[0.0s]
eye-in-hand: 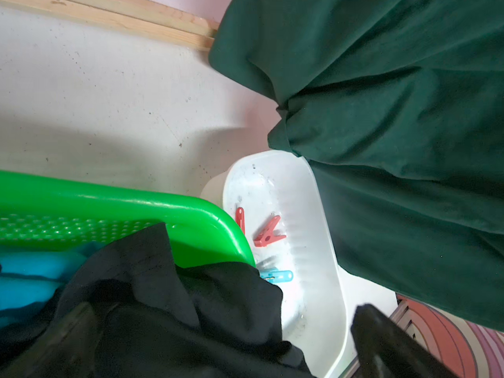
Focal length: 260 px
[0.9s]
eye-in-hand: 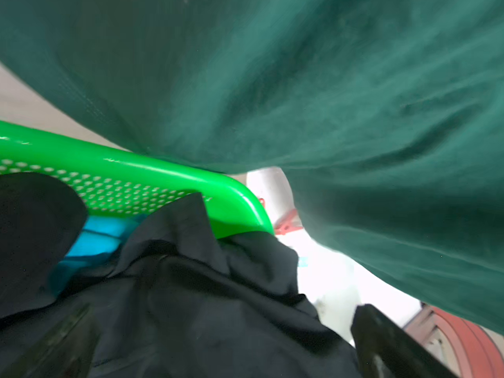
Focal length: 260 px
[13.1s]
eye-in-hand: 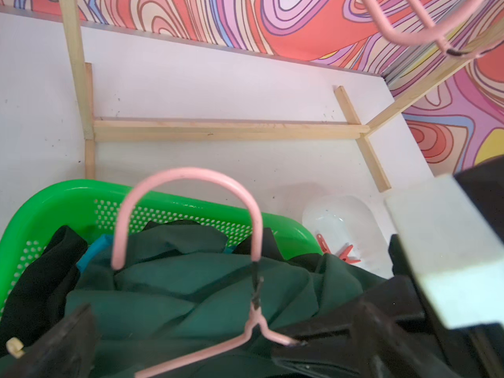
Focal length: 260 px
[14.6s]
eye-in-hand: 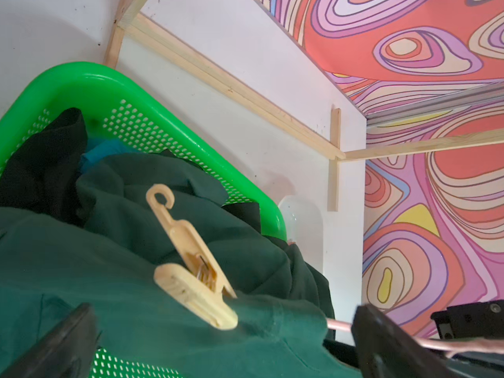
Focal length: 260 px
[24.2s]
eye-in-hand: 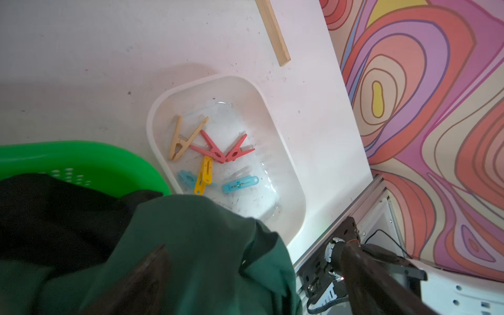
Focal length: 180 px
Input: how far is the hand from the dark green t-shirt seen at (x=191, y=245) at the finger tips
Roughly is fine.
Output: The dark green t-shirt seen at (x=191, y=245) lies roughly 44 millimetres from the fingertips.
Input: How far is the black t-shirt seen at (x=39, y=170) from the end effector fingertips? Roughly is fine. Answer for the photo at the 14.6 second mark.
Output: The separation between the fingertips and the black t-shirt seen at (x=39, y=170) measures 228 millimetres.
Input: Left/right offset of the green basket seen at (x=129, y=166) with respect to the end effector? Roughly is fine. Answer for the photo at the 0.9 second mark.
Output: The left/right gap between the gripper fingers and the green basket seen at (x=129, y=166) measures 64 millimetres to the left.
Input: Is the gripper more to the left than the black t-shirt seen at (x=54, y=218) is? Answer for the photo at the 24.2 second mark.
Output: Nope.
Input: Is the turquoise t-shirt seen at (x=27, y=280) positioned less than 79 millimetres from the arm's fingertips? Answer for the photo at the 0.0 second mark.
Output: Nope.
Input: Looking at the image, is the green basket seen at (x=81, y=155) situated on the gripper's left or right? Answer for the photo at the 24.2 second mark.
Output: With respect to the fingers, the green basket seen at (x=81, y=155) is located on the left.
